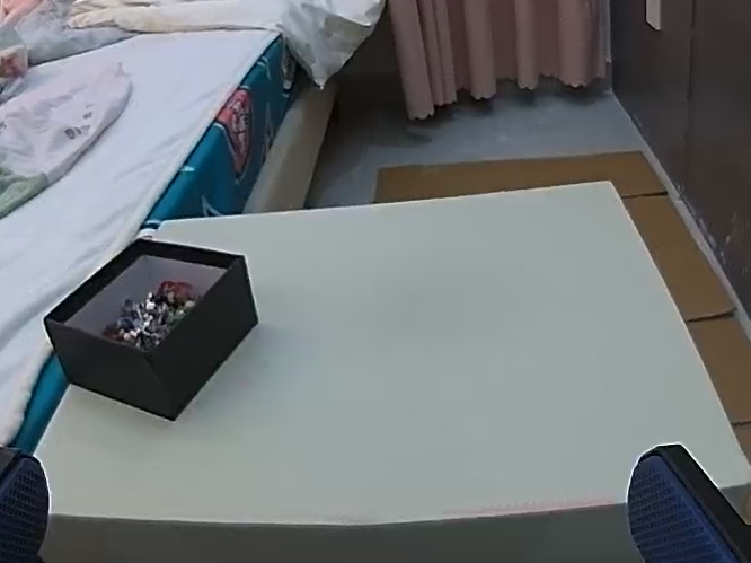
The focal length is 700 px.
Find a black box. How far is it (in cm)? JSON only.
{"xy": [165, 377], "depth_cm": 43.3}
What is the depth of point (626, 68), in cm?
179.3
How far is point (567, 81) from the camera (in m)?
1.929
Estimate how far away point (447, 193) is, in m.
1.602
